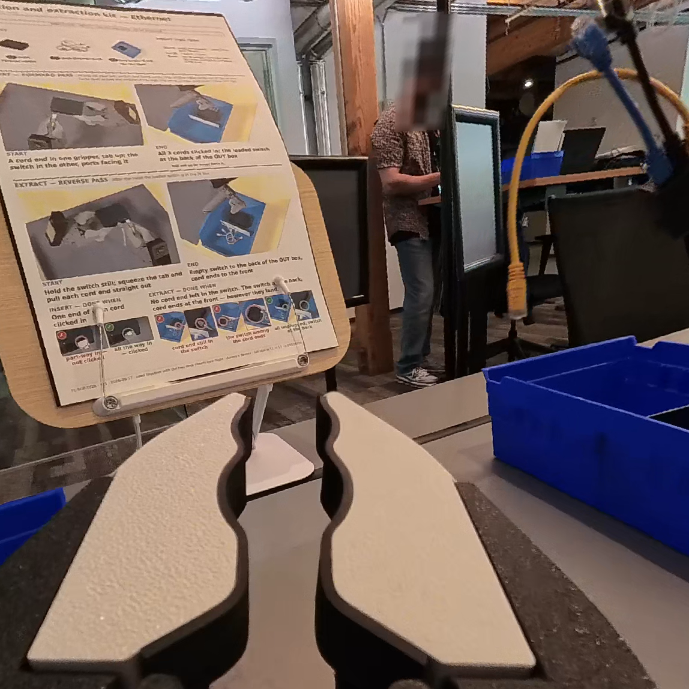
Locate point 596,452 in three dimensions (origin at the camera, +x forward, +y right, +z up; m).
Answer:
(0.426, 0.210, -0.095)

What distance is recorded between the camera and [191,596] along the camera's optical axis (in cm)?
6.4

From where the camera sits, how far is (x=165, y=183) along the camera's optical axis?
0.493m

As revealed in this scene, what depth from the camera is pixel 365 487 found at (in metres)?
0.091

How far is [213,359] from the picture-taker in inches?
18.33

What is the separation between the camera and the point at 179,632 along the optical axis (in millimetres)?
58

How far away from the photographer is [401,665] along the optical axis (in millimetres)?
60

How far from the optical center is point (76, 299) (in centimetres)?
42.5

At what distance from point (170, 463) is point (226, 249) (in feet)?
1.434

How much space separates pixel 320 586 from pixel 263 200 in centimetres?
50.8

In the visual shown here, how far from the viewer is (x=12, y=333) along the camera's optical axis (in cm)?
39.6

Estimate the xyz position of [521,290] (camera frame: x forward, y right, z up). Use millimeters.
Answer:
(535, 175, 49)

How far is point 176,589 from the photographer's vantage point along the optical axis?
0.211ft

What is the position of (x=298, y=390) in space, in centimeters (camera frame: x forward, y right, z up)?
(331.6, -33.3, -33.3)
